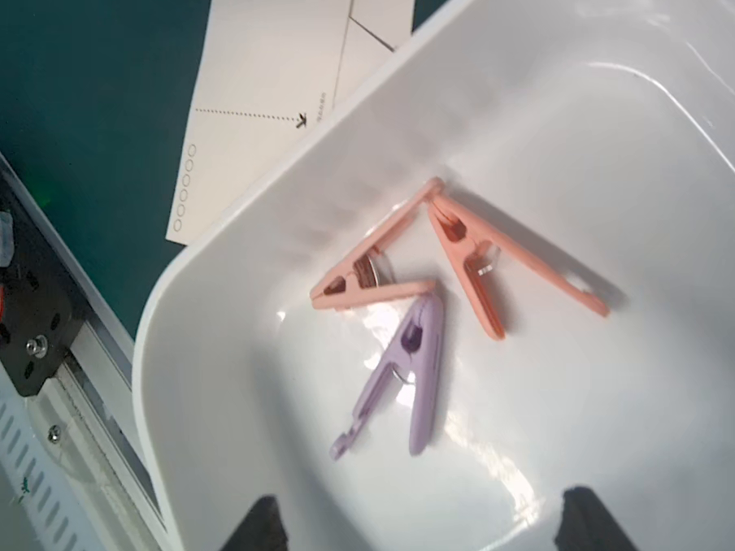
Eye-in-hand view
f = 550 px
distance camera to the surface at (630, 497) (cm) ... 19.4
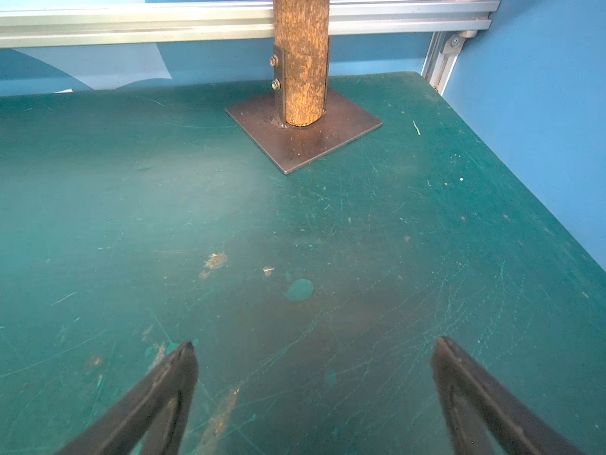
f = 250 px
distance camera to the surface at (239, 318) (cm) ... 18.4
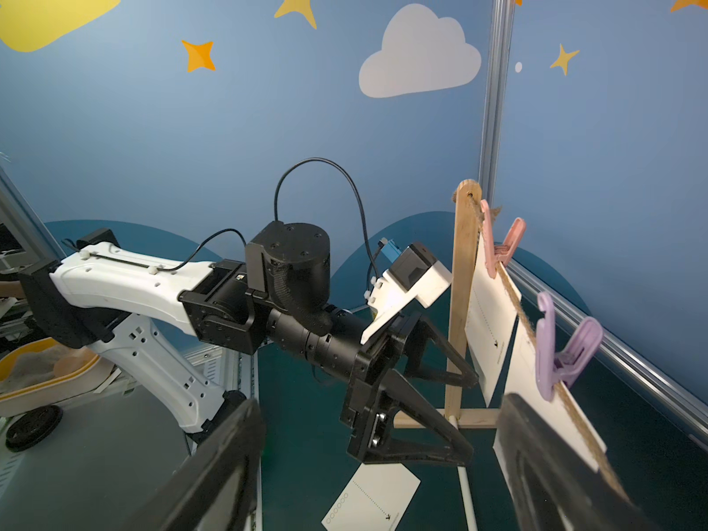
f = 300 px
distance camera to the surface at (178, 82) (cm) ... 55.3
